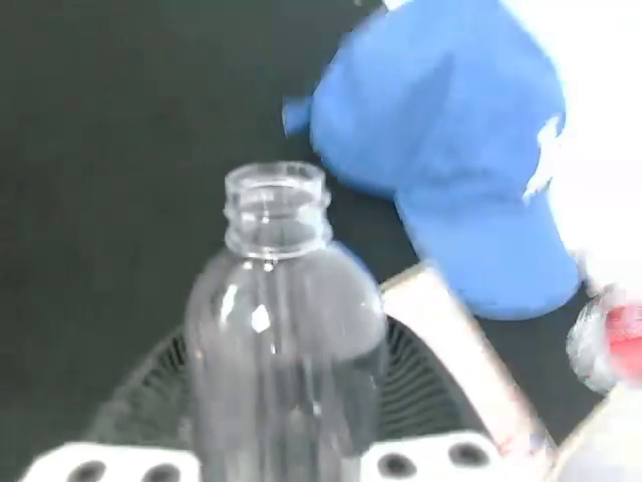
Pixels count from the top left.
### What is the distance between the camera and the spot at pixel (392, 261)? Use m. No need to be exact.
Approximately 0.31 m.

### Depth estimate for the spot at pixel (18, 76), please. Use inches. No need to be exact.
Approximately 10 in.

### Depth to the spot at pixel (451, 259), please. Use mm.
Approximately 320 mm.

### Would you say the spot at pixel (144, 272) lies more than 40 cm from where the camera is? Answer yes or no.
No.

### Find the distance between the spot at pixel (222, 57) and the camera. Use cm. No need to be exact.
Approximately 32 cm.

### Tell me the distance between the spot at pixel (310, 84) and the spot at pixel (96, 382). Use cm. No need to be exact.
Approximately 24 cm.

